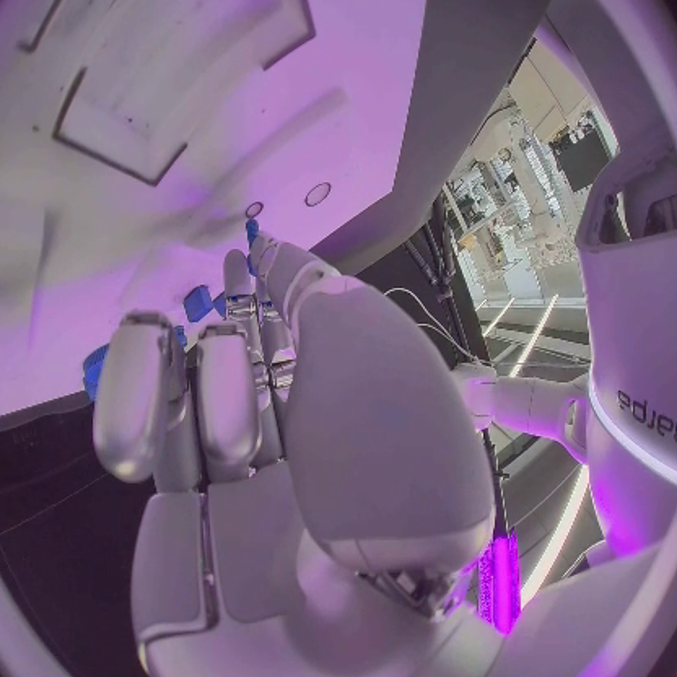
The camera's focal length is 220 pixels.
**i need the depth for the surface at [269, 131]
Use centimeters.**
8

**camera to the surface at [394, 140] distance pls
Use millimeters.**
146

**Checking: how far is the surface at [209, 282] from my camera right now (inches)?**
6

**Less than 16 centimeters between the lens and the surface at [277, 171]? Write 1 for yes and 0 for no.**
1

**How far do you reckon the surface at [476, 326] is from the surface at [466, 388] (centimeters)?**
111

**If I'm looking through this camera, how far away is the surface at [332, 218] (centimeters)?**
21

